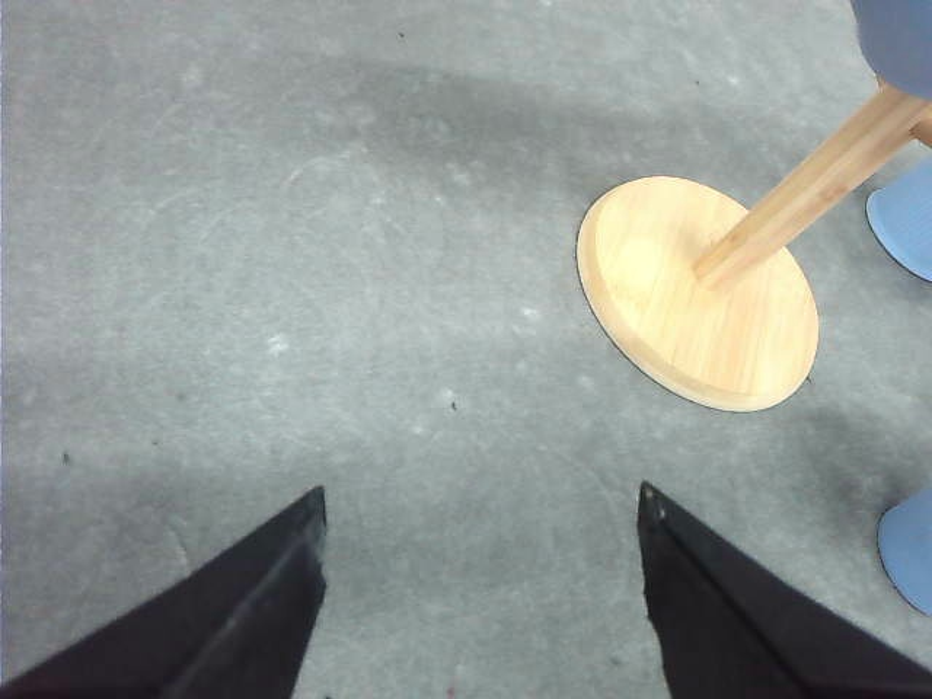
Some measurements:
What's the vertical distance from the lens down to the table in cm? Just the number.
26.0
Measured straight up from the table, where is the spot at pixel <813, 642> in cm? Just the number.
20.1
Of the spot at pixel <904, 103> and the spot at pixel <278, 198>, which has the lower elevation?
spot at pixel <278, 198>
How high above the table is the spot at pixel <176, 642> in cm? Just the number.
18.0
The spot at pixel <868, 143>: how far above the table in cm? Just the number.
12.6
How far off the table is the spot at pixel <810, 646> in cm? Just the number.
20.1
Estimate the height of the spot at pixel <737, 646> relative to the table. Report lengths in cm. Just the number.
19.2
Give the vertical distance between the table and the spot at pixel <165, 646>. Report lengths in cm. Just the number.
18.0
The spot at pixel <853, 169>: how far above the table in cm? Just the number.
11.4
